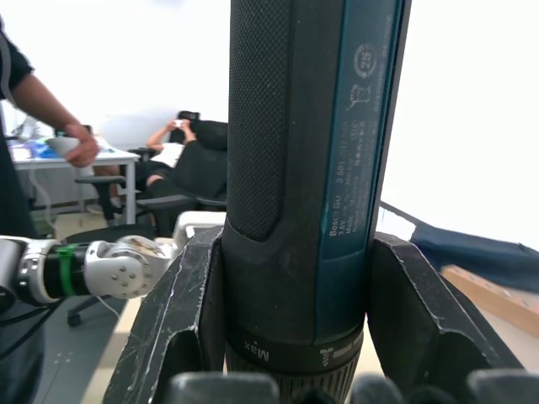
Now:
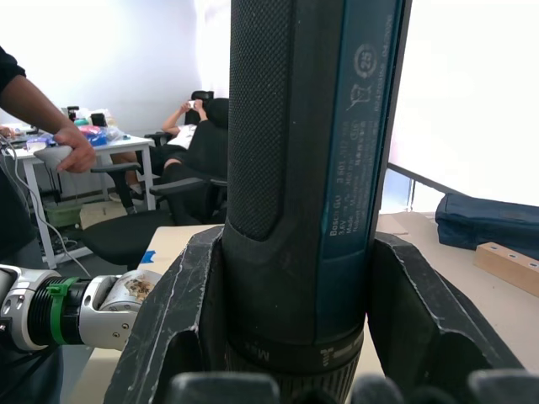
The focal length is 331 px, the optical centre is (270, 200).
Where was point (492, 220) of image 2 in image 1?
[456, 247]
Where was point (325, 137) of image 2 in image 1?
on the gripper
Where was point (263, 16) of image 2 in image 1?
on the gripper
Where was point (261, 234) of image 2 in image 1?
on the gripper
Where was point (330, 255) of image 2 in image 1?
on the gripper
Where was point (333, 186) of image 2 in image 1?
on the gripper
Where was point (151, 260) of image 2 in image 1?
hidden
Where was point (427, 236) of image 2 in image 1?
hidden
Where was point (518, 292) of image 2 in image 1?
hidden
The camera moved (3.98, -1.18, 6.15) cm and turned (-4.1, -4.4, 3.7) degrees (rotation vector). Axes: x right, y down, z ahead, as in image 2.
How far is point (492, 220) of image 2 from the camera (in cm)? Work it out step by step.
Match in image 1: (456, 247)
Lens distortion: small
Corrected for the turn = (456, 247) rotated by (4.1, 4.4, -3.7) degrees = (492, 211)
Disparity in y = 211 - 220 = -9 px, too small to triangulate
Depth ≈ 55.5 cm
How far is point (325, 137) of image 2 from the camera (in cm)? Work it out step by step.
Match in image 1: it moves with the camera, so can't triangulate
Depth ≈ 5.9 cm
